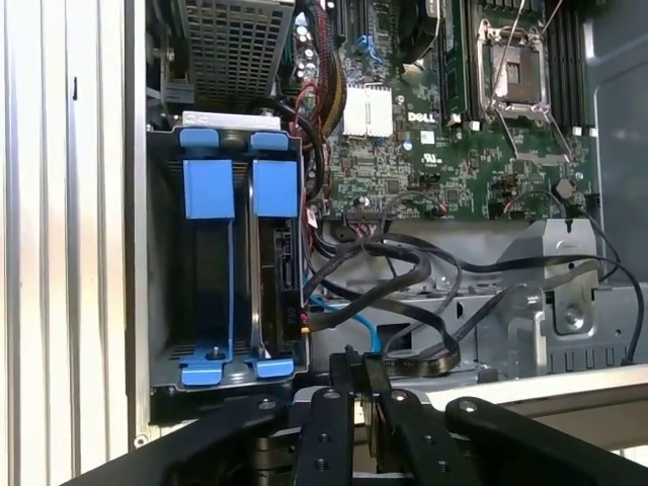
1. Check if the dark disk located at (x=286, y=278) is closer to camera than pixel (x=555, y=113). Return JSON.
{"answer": true}
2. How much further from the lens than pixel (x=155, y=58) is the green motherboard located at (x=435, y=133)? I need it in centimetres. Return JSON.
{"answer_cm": 17.3}
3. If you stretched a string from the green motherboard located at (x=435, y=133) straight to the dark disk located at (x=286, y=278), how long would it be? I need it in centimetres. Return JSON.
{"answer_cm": 24.3}
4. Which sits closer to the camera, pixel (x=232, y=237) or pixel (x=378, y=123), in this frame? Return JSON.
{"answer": "pixel (x=232, y=237)"}
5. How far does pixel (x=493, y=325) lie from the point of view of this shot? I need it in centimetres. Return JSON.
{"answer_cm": 25.6}
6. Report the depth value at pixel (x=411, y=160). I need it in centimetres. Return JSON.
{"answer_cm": 35.6}
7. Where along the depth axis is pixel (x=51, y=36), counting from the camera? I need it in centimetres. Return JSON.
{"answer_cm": 30.1}
